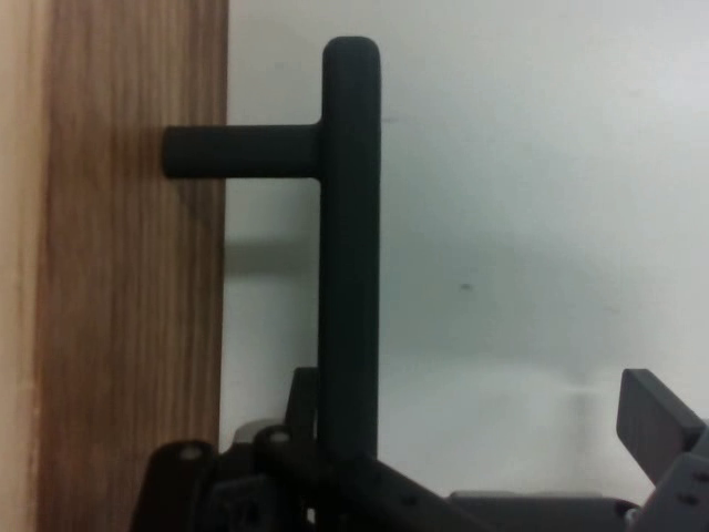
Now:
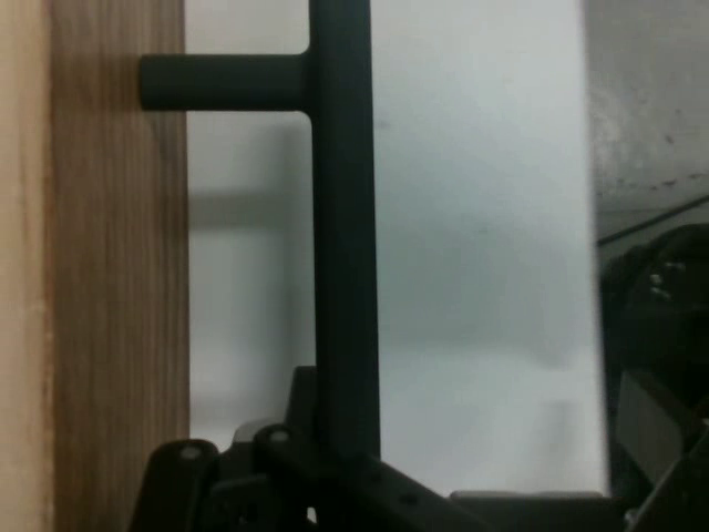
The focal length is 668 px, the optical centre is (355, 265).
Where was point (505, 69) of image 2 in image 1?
out of view
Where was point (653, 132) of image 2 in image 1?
out of view
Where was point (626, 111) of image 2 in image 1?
out of view
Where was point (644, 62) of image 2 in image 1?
out of view
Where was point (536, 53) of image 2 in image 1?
out of view
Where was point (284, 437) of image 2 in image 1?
on the gripper
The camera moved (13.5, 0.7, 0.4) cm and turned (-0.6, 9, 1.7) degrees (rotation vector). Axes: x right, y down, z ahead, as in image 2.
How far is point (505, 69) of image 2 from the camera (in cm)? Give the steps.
Same point in image 1: out of view, so can't triangulate
Estimated depth ≈ 25.0 cm
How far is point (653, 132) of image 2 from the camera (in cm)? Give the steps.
Same point in image 1: out of view, so can't triangulate
Estimated depth ≈ 83.7 cm
